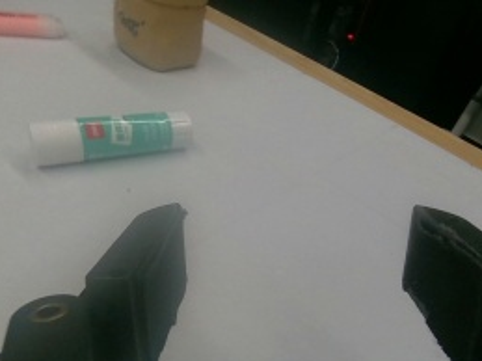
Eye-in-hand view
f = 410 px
**Question:** Work out how long the glue stick seen at (x=79, y=140) is. Give it in cm.
**Answer:** 9

**Question:** Quick one: is the glue stick seen at (x=79, y=140) under 5.7 cm wide? True or false?
**Answer:** true

**Question:** Out of the tan cup seen at (x=159, y=25) and the glue stick seen at (x=79, y=140), which is closer in?
**Answer:** glue stick

